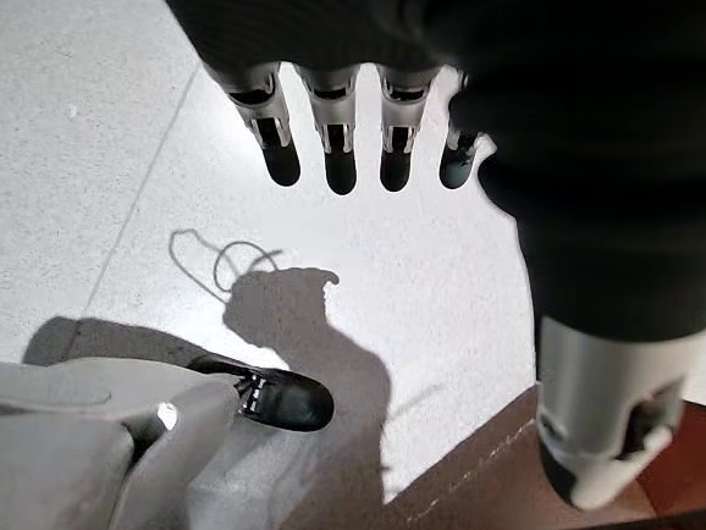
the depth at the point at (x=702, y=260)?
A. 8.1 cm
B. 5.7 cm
B
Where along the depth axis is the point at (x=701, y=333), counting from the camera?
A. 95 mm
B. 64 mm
B
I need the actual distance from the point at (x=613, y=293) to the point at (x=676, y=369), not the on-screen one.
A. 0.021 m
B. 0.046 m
A
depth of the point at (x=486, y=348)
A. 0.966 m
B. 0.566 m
B
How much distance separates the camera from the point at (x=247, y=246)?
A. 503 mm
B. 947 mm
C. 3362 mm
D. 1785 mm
A
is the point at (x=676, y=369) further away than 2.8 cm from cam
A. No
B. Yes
B
